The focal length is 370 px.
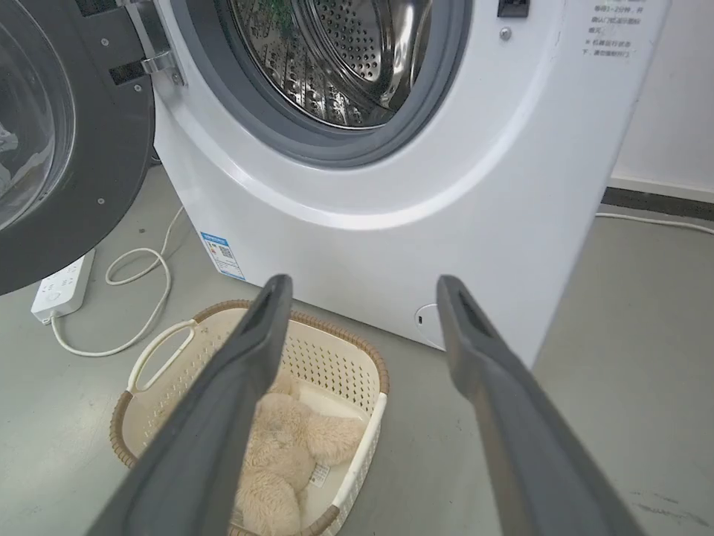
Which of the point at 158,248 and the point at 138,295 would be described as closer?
the point at 138,295

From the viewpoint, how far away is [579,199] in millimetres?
319

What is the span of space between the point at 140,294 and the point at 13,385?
27.2cm

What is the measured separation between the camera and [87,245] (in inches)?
19.07

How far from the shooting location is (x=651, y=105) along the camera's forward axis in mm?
671

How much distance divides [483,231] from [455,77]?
154 mm

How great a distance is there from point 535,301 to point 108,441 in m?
0.65

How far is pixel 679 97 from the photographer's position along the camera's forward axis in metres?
0.64

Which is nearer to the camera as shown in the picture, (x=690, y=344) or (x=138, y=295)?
(x=690, y=344)

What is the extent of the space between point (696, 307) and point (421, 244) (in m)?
0.54

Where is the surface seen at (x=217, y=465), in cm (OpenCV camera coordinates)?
(-2.4, 3.4, 6.1)

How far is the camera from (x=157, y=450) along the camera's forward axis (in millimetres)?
61

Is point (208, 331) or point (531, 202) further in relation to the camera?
point (208, 331)

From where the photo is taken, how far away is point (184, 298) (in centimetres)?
76.4

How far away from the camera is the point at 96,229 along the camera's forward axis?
0.48 metres

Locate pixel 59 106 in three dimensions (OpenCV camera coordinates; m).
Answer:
(-0.317, -0.172, 0.374)

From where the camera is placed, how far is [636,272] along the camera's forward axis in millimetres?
685

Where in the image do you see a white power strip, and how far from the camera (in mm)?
(62, 287), 801 mm
